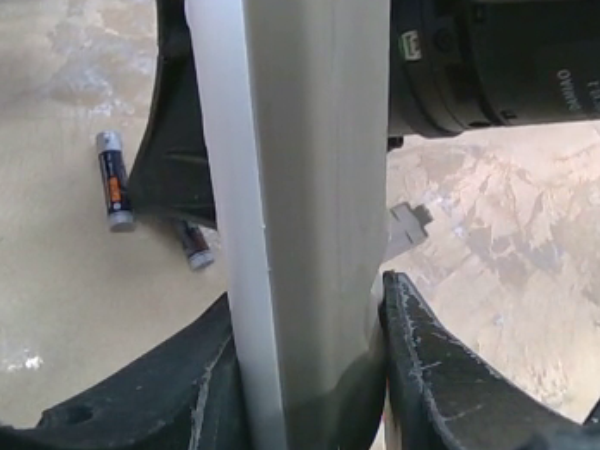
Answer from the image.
distance from camera to the surface at 247,412 ... 10.0 centimetres.
Euclidean distance the surface at 76,81 to the surface at 47,99 ... 1.6 centimetres.
the surface at 537,240 vs the surface at 76,81 farther ... The surface at 537,240.
the surface at 559,218 / the surface at 247,412 distance ... 38.6 centimetres.
the surface at 559,218 camera range ... 43.9 centimetres.
the surface at 478,42 to the surface at 102,364 straight line ... 17.5 centimetres.
deeper of the surface at 478,42 and the surface at 47,99 ... The surface at 47,99.
the surface at 102,364 range from camera ... 25.1 centimetres.
